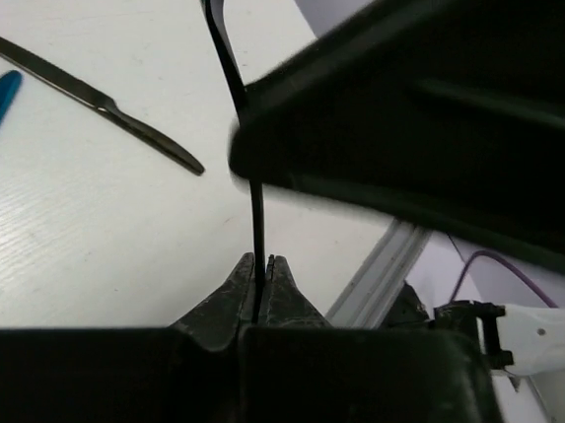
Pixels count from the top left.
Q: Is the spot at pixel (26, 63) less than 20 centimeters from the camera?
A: no
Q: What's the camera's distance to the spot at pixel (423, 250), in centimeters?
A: It's 63.9 centimeters away.
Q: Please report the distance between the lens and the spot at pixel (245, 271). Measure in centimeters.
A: Its depth is about 12.0 centimeters.
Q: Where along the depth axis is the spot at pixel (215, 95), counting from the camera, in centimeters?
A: Close to 43.3 centimeters.
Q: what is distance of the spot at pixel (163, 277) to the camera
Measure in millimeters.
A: Approximately 330 millimeters.
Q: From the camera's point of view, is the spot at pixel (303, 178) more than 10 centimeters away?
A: no
